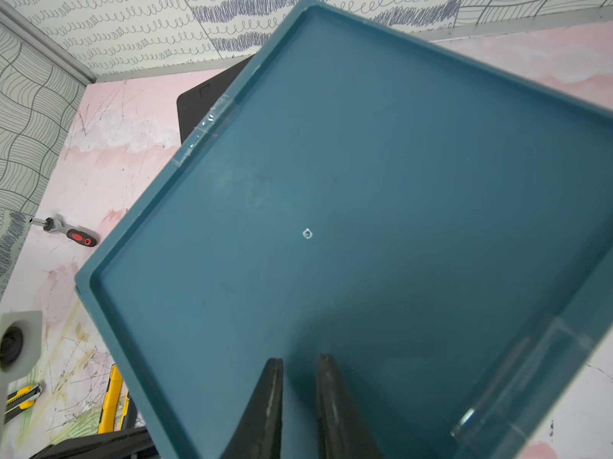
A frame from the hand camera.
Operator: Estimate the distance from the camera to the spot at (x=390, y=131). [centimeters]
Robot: 12.1
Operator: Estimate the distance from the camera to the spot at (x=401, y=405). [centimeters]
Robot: 9.0
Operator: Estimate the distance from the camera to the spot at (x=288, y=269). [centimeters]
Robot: 11.5
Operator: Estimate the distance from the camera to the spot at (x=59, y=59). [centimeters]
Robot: 55.0
